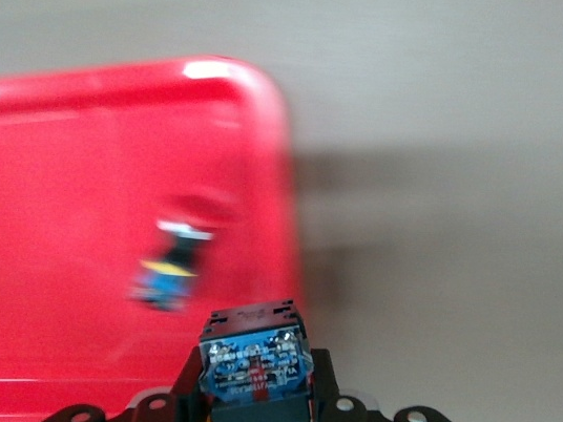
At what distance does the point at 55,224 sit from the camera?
30.9 cm

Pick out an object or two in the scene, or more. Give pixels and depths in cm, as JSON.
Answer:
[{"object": "red tray", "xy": [63, 148], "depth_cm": 29.2}]

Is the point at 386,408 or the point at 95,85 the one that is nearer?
the point at 95,85

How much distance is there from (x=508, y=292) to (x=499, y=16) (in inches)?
7.21

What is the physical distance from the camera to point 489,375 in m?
0.30

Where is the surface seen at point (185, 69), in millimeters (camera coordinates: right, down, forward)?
(-59, -86, 249)

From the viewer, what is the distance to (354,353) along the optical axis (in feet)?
1.02

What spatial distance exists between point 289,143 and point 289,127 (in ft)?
0.03

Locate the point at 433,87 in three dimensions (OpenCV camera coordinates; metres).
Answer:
(0.096, -0.078, 0.257)

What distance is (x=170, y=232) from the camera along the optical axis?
0.982ft

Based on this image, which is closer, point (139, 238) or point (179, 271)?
point (179, 271)

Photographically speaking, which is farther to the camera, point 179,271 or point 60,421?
point 179,271

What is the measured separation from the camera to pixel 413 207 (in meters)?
0.28

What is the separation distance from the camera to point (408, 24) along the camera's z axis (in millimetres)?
250

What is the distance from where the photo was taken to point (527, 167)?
0.864ft

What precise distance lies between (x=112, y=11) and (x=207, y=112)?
0.09 metres

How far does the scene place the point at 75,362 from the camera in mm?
340

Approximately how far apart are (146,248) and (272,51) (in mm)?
167
